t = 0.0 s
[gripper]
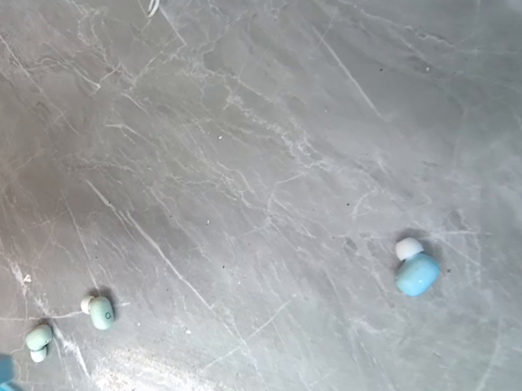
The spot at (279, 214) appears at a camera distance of 26 centimetres.
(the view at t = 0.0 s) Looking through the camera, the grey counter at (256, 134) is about 26 centimetres away.
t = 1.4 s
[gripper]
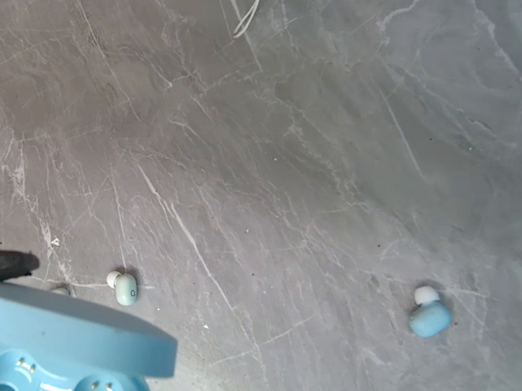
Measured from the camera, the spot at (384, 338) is 28 centimetres away.
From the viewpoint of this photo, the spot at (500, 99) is 31 centimetres away.
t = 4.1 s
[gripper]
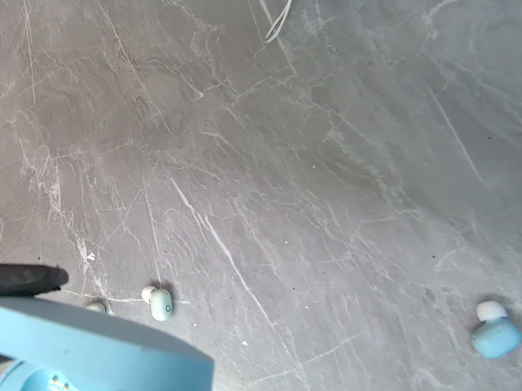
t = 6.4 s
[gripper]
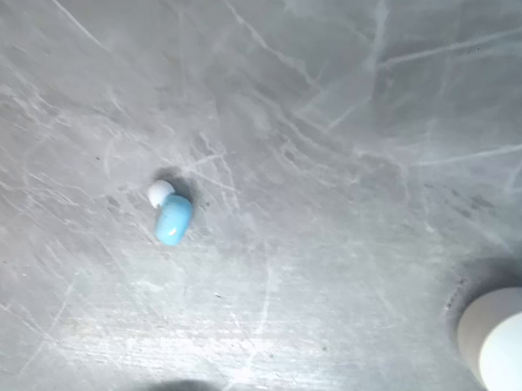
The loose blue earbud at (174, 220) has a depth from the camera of 17 centimetres.
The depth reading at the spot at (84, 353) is 20 centimetres.
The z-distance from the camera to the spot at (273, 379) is 20 centimetres.
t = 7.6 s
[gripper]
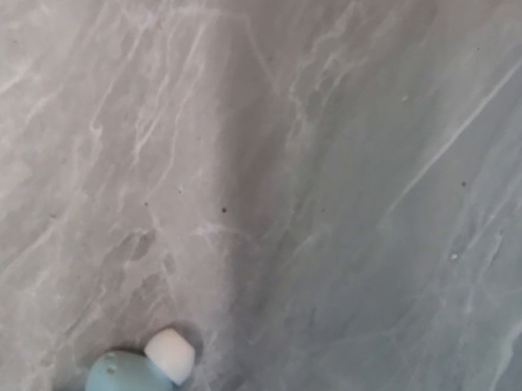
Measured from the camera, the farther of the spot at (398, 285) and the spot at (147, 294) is the spot at (398, 285).
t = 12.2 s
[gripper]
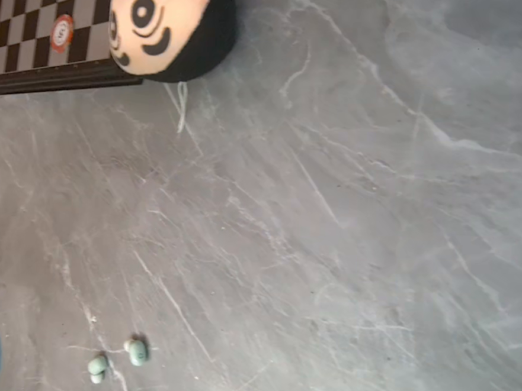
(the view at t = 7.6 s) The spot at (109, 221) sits 9 centimetres from the camera.
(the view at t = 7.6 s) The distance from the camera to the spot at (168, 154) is 9 centimetres.
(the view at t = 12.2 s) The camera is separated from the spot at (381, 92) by 30 centimetres.
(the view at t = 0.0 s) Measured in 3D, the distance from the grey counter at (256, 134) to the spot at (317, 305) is 10 centimetres.
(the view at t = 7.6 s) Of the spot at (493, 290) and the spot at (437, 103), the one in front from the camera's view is the spot at (437, 103).
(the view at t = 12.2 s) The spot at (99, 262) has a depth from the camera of 40 centimetres.
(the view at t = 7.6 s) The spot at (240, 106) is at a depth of 9 centimetres.
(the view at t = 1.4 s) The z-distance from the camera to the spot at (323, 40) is 32 centimetres.
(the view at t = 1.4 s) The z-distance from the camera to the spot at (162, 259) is 29 centimetres.
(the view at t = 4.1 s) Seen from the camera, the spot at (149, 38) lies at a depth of 33 centimetres.
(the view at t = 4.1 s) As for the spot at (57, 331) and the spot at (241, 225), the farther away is the spot at (241, 225).
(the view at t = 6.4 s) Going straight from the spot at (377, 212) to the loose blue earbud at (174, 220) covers 8 centimetres.
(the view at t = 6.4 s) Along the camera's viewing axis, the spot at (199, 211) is 19 centimetres out.
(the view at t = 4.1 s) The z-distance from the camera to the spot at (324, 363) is 27 centimetres.
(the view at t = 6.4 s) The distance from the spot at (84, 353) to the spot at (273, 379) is 10 centimetres.
